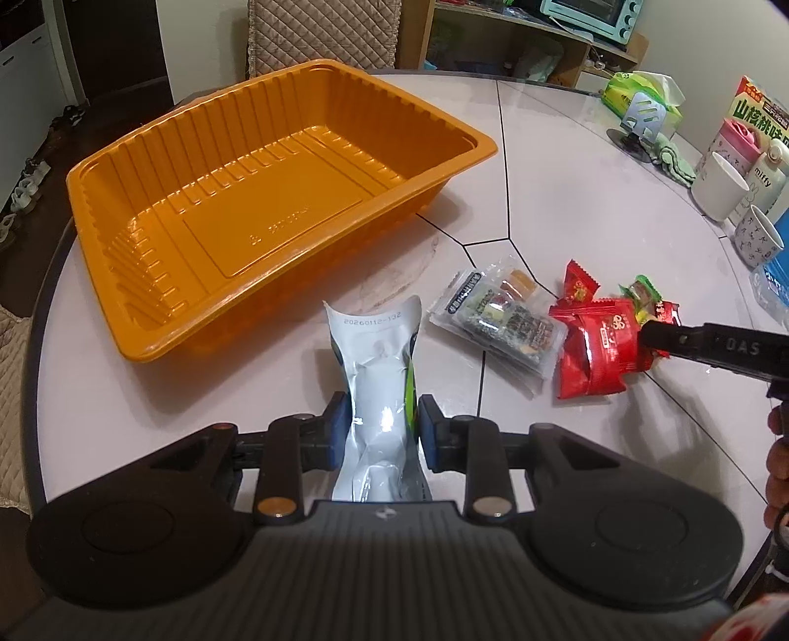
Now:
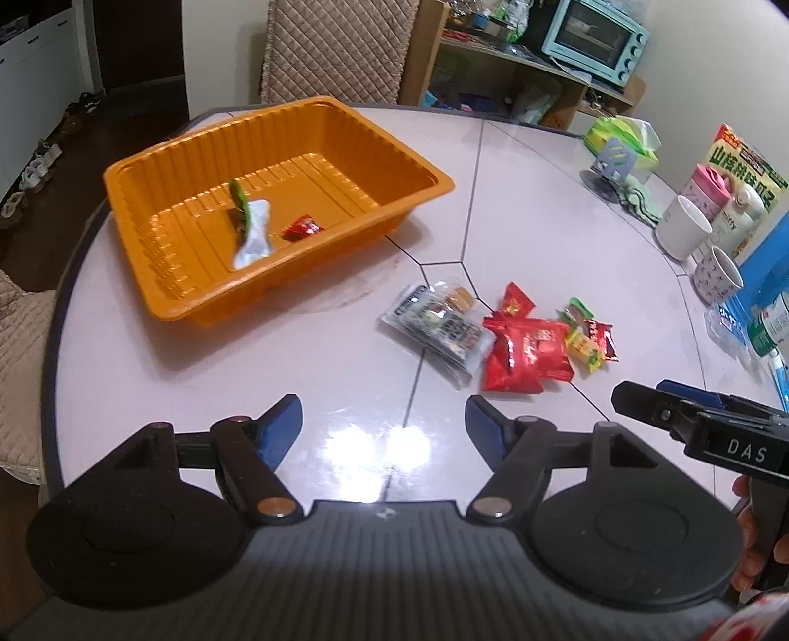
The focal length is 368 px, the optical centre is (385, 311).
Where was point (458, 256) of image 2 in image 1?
[505, 231]
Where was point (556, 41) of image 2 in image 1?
[553, 1]
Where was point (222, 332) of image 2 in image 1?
[226, 358]
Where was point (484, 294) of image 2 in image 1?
[541, 275]
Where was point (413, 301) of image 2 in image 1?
[467, 294]
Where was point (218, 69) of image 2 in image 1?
[200, 61]
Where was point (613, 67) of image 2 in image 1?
[613, 24]
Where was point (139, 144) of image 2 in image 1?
hidden
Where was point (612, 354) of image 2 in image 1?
hidden
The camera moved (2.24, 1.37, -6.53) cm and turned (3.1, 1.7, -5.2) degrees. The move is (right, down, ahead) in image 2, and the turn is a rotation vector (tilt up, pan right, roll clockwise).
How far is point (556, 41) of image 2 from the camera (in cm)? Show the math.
In image 1: (553, 1)
Lens distortion: too large to triangulate
Depth ≈ 88.5 cm
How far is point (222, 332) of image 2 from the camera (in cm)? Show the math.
In image 1: (226, 358)
Lens distortion: too large to triangulate
Depth ≈ 26.9 cm
